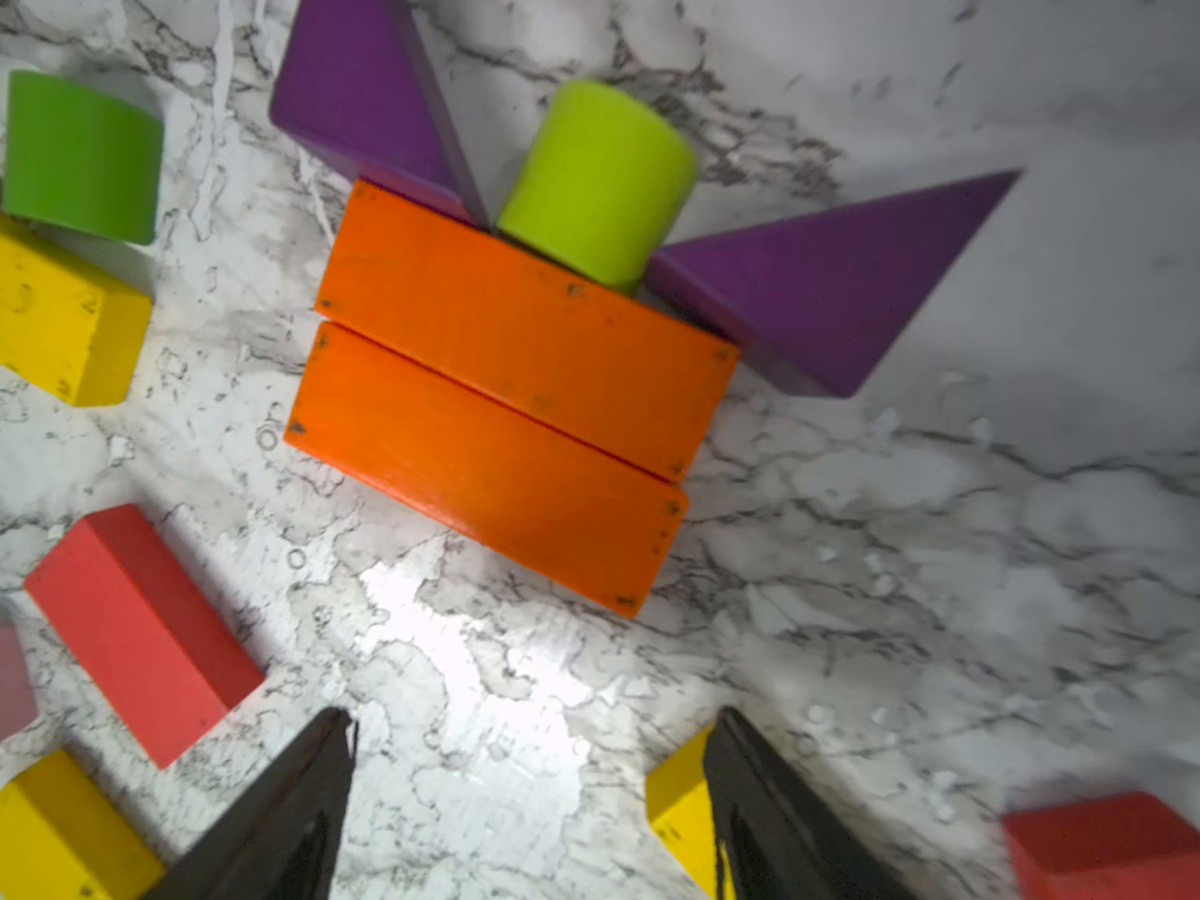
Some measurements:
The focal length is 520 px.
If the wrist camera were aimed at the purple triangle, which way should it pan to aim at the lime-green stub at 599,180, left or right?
right
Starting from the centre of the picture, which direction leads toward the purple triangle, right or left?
left
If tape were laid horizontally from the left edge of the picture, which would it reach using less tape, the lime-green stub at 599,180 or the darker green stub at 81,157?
the darker green stub
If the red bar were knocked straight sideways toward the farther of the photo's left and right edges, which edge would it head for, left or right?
right
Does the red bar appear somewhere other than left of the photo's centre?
no
